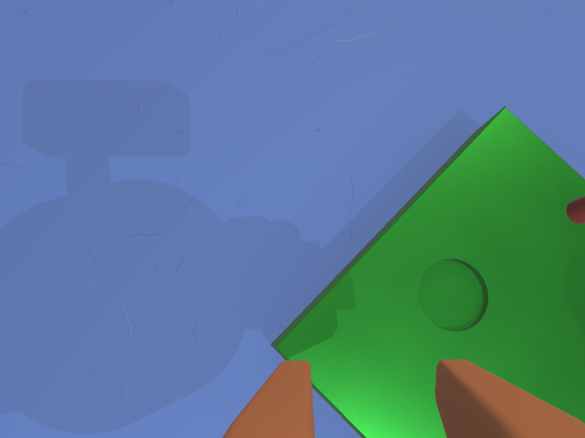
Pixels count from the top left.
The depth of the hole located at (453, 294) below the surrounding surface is 0.4 centimeters.
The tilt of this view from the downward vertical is 14°.
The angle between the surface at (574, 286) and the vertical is 90°.
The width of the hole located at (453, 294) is 2.5 centimeters.
